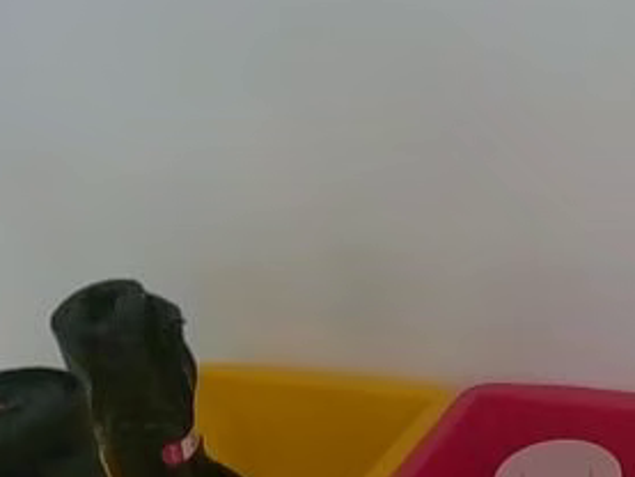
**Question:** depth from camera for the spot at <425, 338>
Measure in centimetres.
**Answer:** around 45.3 centimetres

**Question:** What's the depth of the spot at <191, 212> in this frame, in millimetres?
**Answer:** around 511 millimetres

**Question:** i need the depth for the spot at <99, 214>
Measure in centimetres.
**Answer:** around 55.5 centimetres

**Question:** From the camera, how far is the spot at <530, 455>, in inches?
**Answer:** around 13.5 inches

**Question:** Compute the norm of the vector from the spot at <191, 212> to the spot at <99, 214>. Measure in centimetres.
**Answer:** around 7.3 centimetres

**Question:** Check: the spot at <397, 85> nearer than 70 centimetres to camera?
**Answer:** yes

